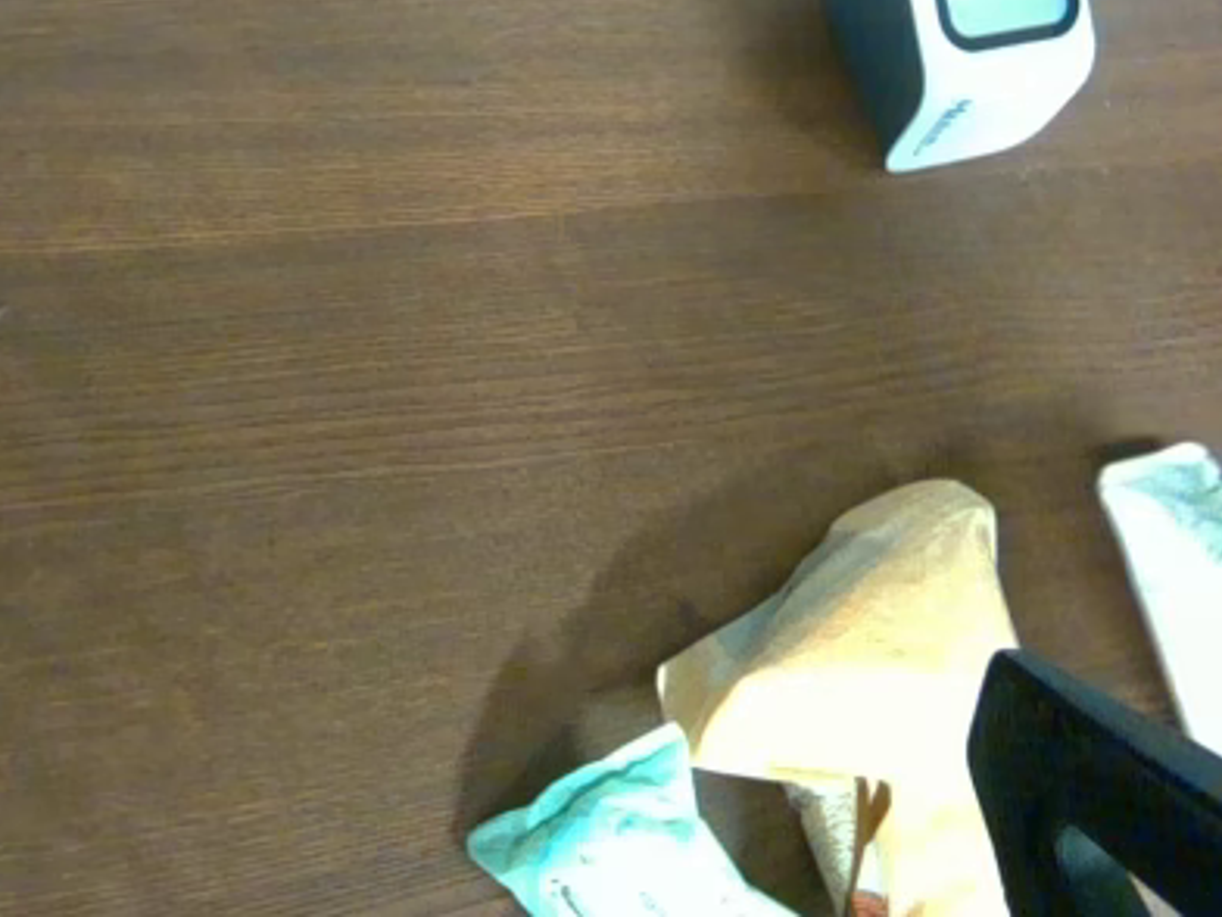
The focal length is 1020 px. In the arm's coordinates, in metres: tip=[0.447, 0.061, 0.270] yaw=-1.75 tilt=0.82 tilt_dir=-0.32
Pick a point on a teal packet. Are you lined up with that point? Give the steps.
Teal packet: at (606, 853)
Where the gripper would land, going straight down: (350, 721)
Error right in the image ≈ 0.081 m
Error up in the image ≈ -0.038 m
Image right, in the arm's axes = (cos(yaw), sin(yaw)) = (cos(-1.75), sin(-1.75)) = (-0.178, -0.984)
Image up, in the arm's axes = (-sin(yaw), cos(yaw)) = (0.984, -0.178)
Move = error right × image right + error up × image up = 0.081 × (-0.178, -0.984) + (-0.038) × (0.984, -0.178) = (-0.052, -0.073) m
Target = tip + move = (0.447, 0.061) + (-0.052, -0.073) = (0.395, -0.012) m
Length of the move = √((-0.052)² + (-0.073)²) = 0.090 m
Lined up (within 0.02 m)? 0.090 ≥ 0.02, so no
